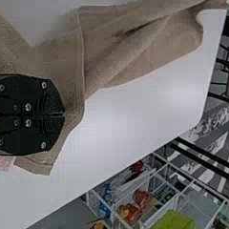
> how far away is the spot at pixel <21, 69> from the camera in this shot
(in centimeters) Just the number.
31.3
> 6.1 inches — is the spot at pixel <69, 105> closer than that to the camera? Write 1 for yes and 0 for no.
0
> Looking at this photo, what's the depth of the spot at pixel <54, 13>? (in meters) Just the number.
0.326
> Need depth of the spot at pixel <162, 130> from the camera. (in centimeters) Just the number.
67.3
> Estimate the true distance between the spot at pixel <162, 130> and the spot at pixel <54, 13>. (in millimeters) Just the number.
475
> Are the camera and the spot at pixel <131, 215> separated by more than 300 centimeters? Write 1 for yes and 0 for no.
0
